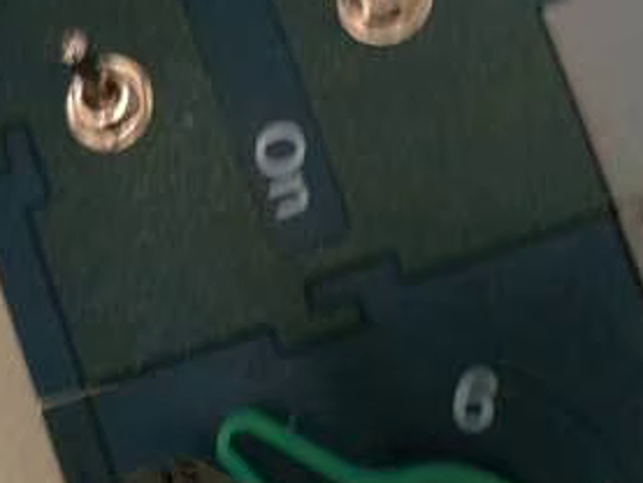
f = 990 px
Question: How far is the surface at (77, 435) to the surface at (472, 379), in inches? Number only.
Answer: 2.9

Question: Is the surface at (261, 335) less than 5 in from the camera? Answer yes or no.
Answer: No.

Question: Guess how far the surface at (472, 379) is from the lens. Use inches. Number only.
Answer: 7.1

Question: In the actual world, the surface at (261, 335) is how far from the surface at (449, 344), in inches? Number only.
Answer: 1.3

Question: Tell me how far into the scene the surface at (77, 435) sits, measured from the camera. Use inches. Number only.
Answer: 7.2

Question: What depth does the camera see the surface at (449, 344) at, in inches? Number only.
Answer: 7.2

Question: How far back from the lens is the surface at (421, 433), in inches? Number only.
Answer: 7.1

